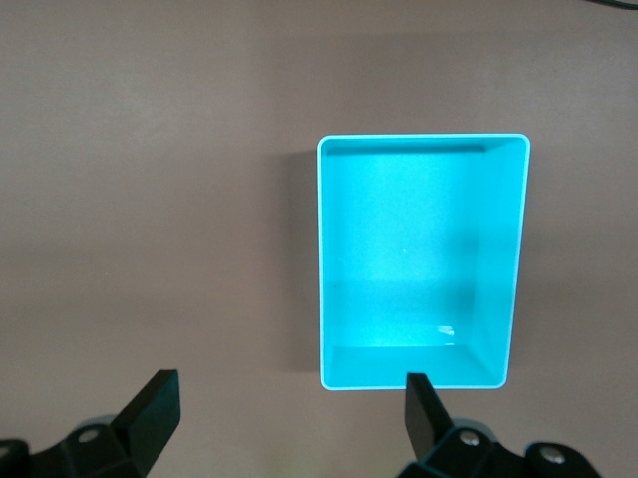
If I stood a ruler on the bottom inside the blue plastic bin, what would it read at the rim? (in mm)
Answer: 91 mm.
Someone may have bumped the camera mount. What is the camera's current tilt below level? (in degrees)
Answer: 78 degrees.
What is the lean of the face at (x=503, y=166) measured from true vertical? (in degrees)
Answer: 4 degrees.
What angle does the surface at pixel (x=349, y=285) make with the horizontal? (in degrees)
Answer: 0 degrees.
